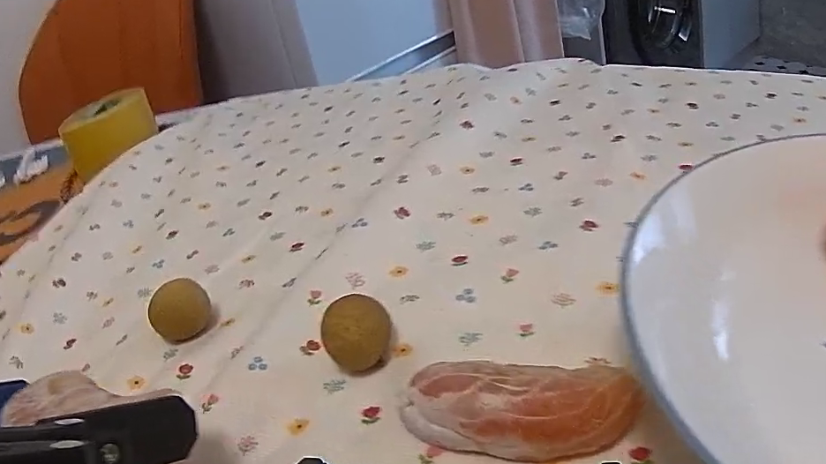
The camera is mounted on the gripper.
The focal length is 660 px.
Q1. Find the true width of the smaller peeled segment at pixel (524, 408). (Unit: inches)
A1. Roughly 1.1 inches.

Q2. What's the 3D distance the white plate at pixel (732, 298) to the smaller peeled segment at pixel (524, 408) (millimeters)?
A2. ~85 millimeters

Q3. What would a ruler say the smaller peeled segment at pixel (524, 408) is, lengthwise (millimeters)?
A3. I'd guess 72 millimeters.

